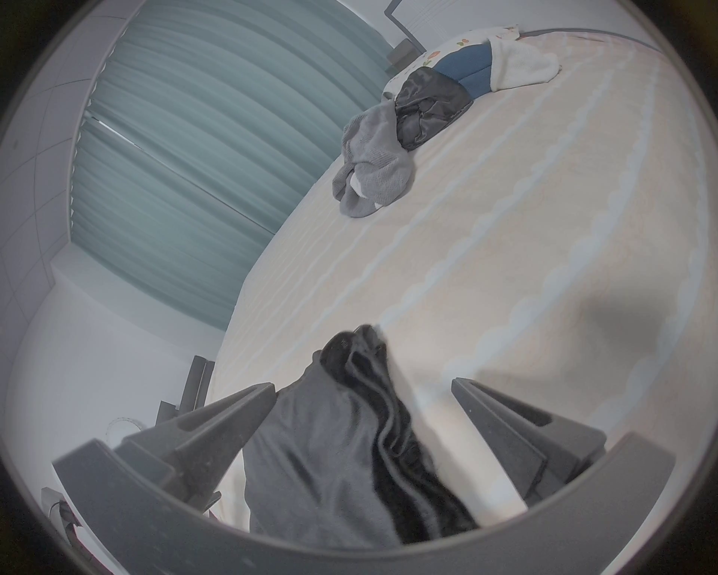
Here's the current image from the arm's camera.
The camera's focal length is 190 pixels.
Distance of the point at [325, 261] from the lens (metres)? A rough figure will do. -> around 0.35 metres
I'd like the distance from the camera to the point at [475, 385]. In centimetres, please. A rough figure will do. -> around 8 centimetres
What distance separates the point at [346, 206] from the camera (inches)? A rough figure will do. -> around 14 inches
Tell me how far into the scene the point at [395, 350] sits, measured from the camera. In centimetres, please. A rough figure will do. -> around 16 centimetres
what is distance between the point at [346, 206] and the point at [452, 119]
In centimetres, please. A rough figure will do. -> around 26 centimetres
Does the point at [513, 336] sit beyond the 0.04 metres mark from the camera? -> yep
